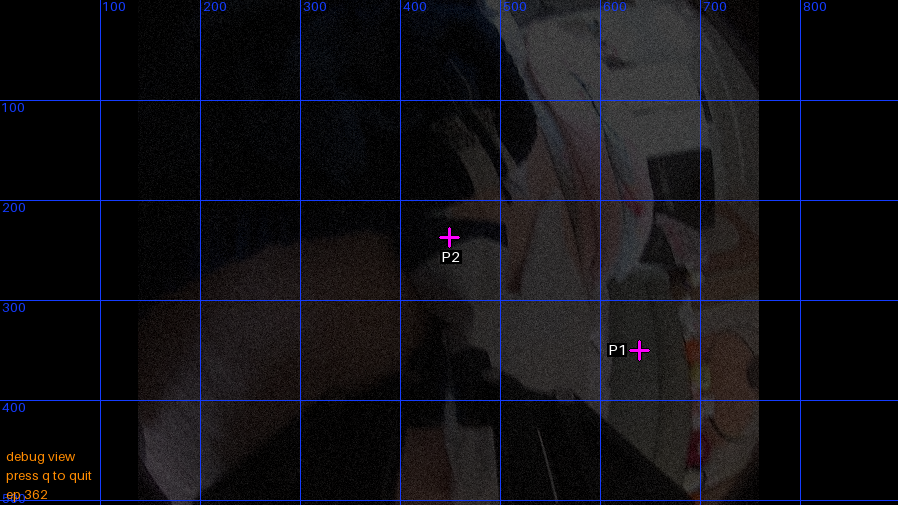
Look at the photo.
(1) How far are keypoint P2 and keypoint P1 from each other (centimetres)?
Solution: Estimated: 138.1 centimeters.
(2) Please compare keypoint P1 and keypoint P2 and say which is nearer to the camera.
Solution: Keypoint P2 is nearer the lens.
